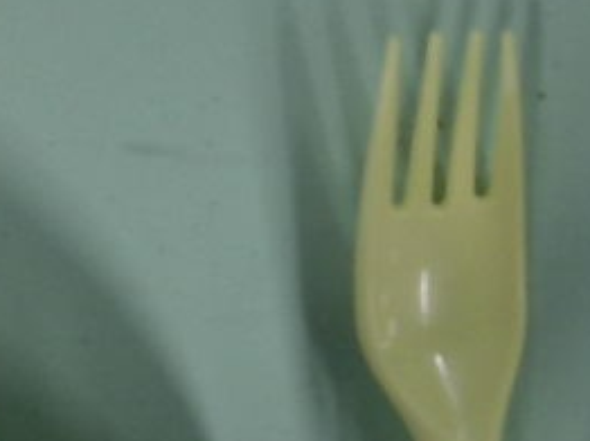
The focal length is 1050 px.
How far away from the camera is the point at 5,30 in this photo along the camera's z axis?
147 mm

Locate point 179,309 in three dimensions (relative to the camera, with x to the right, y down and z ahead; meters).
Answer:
(-0.017, 0.013, 0.154)

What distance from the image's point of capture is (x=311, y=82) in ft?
0.483

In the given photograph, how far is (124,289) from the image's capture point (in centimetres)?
15.4

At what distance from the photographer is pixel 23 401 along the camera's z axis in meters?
0.157

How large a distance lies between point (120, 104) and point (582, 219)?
6.8cm

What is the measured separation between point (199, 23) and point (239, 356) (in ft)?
0.158

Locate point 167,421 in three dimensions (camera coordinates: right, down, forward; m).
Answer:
(-0.019, 0.030, 0.157)

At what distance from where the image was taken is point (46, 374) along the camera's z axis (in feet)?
0.512

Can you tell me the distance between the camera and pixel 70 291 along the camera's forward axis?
154 mm

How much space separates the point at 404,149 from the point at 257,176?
0.021 meters

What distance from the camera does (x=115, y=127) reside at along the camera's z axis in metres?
0.149

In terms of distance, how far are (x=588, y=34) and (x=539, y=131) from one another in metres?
0.015

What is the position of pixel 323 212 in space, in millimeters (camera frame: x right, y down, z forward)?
(4, -1, 151)

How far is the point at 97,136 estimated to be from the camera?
5.88 inches

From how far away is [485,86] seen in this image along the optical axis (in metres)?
0.146

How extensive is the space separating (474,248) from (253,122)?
1.40 inches
